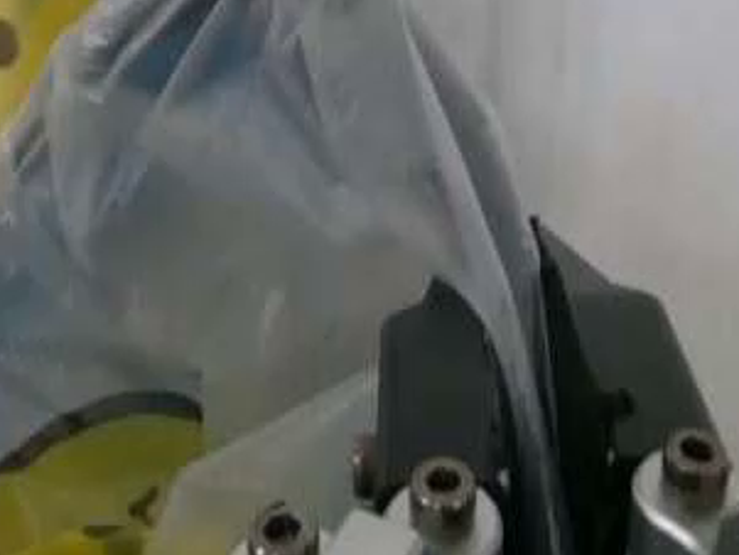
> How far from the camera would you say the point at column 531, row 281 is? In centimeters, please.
I'd estimate 11.2 cm.
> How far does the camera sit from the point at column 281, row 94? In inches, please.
Close to 6.3 in.
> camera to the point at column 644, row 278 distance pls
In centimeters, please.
That's 38.4 cm.
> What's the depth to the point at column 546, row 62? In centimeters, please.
It's 36.8 cm away.
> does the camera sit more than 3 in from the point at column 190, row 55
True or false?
True
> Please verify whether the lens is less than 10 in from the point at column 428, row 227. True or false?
True
